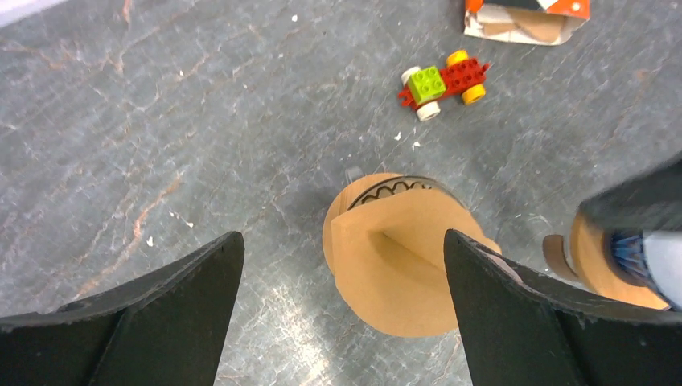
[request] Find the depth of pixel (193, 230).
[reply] Close to 397 mm.
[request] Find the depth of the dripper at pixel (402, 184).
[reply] Close to 248 mm.
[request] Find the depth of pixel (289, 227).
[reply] Close to 406 mm.
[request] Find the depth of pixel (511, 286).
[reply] Close to 87 mm.
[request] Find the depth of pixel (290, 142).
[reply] Close to 420 mm.
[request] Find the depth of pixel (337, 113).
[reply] Close to 430 mm.
